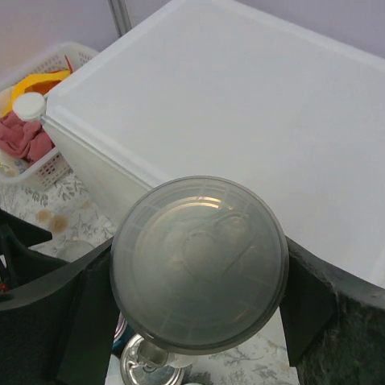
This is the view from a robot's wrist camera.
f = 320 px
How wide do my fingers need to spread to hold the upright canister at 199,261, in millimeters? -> 62mm
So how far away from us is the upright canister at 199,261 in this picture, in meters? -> 0.108m
